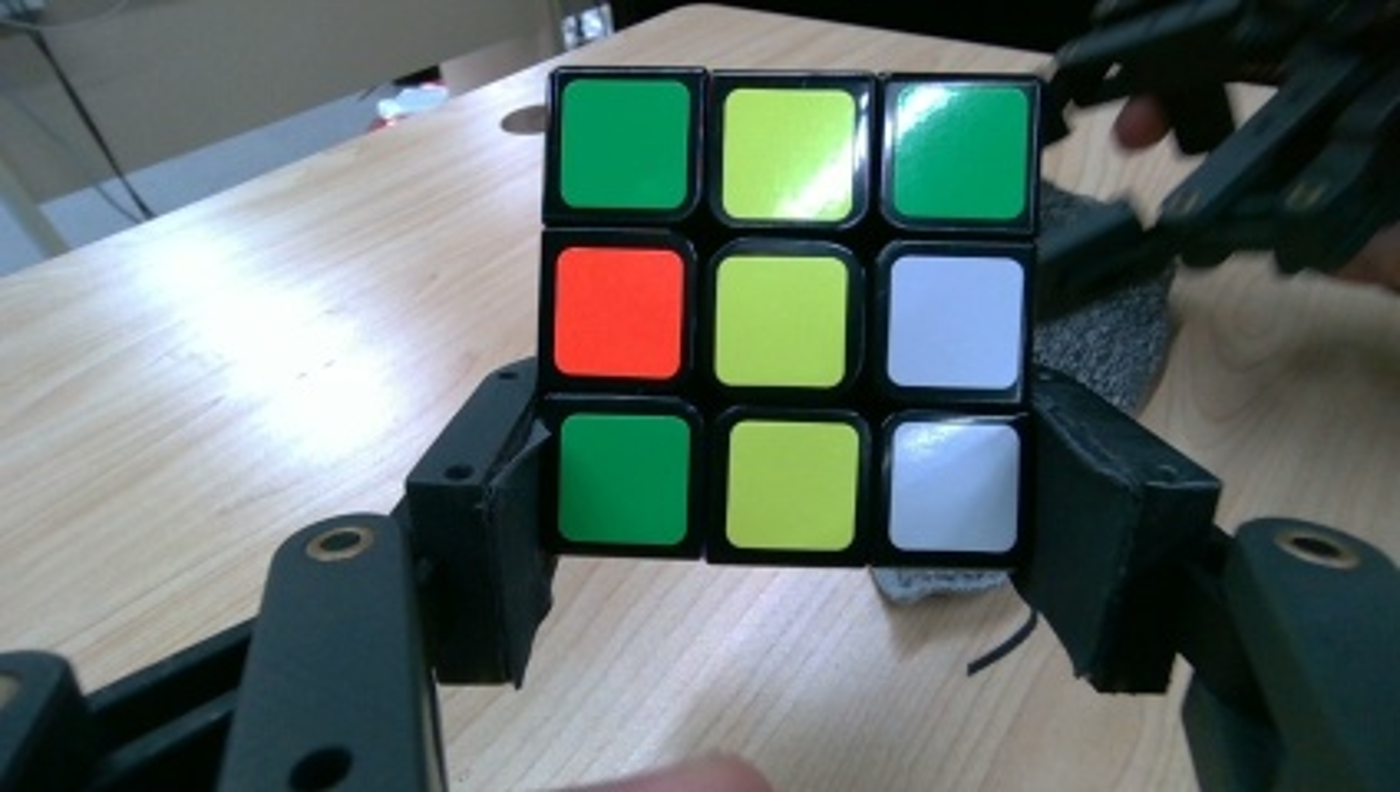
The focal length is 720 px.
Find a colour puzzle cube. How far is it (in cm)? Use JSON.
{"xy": [790, 242], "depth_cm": 8.6}
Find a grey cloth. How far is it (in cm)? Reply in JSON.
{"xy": [1104, 341], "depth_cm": 24.5}
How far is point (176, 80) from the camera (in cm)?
124.3
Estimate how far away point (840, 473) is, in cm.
8.4
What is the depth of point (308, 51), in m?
1.387
